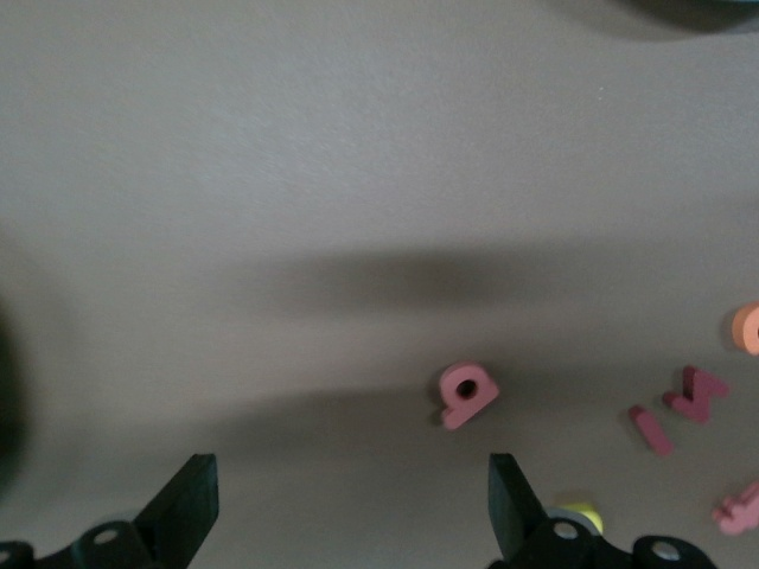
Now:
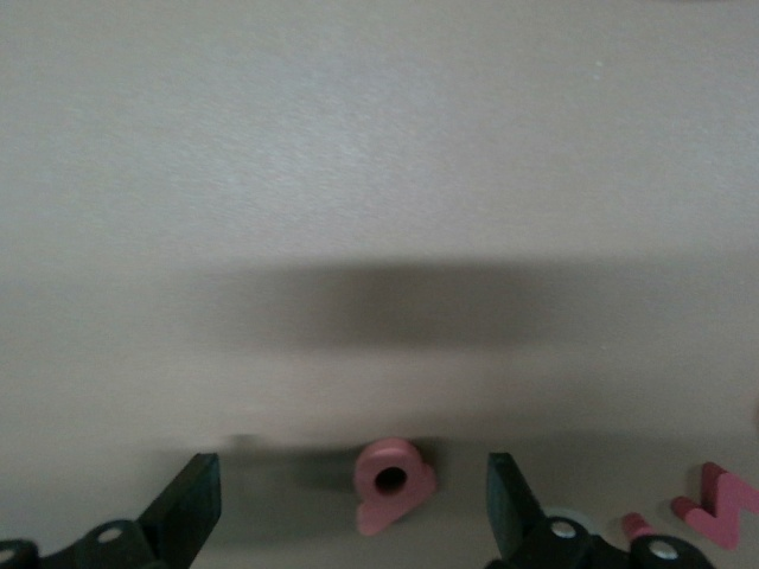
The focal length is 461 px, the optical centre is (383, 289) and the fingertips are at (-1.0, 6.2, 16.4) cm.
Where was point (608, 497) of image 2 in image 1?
[618, 396]
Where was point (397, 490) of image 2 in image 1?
[472, 395]
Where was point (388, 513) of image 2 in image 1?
[466, 412]
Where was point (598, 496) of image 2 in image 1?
[611, 396]
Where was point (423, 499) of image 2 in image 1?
[491, 400]
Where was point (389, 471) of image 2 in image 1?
[465, 383]
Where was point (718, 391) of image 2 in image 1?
[691, 315]
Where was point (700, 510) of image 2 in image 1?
[682, 398]
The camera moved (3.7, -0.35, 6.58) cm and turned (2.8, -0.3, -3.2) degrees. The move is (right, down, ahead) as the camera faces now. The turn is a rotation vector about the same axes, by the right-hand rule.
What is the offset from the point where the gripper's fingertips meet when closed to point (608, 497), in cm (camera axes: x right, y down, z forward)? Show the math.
Same point in image 1: (618, 396)
Lens distortion: small
Corrected for the turn = (618, 396) rotated by (-2.8, 0.3, 3.2) degrees = (617, 434)
Shift in y = 434 - 497 = -63 px
Pixels from centre = 434 - 289 = 145 px
Depth = (focal length * move down - pixels from centre * move ahead) / shift = (461 * (-0.35) - 145 * 6.58) / (-63) = (-161.35 - 954.1) / (-63) = -1115.45 / (-63) = 17.7 cm
Right of the camera = (x - centre x) * depth / focal length = (608 - 383) * 17.7 / 461 = 8.6 cm
Down from the camera = (y - centre y) * depth / focal length = (497 - 289) * 17.7 / 461 = 8.0 cm
From the fingertips = (right, down, depth) - fingertips = (8.6, 8.0, 17.7) - (-1.0, 6.2, 16.4) = (9.6, 1.8, 1.3) cm
Between the fingers? no
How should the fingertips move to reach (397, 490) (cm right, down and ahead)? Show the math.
Same point in image 1: (472, 395)
Lens distortion: small
Corrected for the turn = (472, 395) rotated by (-2.8, 0.3, 3.2) degrees = (469, 424)
Shift in x = 469 - 397 = 72 px
Pixels from centre = 469 - 383 = 86 px
Depth = (focal length * move right - pixels from centre * move ahead) / shift = (461 * 3.7 - 86 * 6.58) / 72 = (1705.7 - 565.88) / 72 = 1139.82 / 72 = 15.8 cm
Right of the camera = (x - centre x) * depth / focal length = (397 - 383) * 15.8 / 461 = 0.5 cm
Down from the camera = (y - centre y) * depth / focal length = (490 - 289) * 15.8 / 461 = 6.9 cm
From the fingertips = (right, down, depth) - fingertips = (0.5, 6.9, 15.8) - (-1.0, 6.2, 16.4) = (1.5, 0.7, -0.6) cm
Between the fingers? yes
